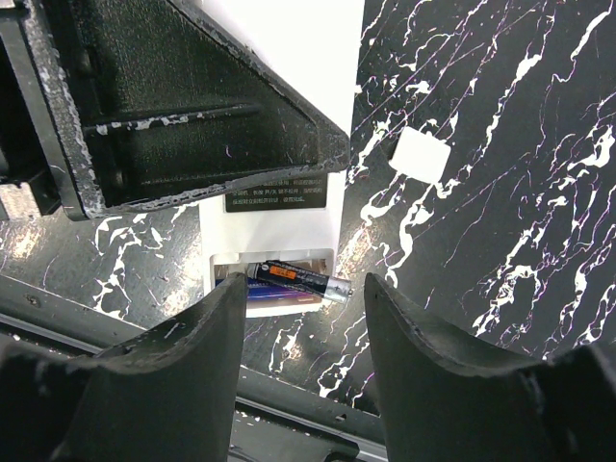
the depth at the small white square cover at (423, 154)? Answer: 32.1 centimetres or so.
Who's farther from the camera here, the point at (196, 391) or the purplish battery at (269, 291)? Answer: It's the purplish battery at (269, 291).
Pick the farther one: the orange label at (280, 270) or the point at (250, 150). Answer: The farther one is the orange label at (280, 270).
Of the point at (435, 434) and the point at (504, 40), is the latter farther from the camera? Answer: Yes.
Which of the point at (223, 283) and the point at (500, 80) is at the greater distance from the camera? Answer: The point at (500, 80), I'd say.
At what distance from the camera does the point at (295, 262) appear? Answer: It's 15.1 centimetres away.
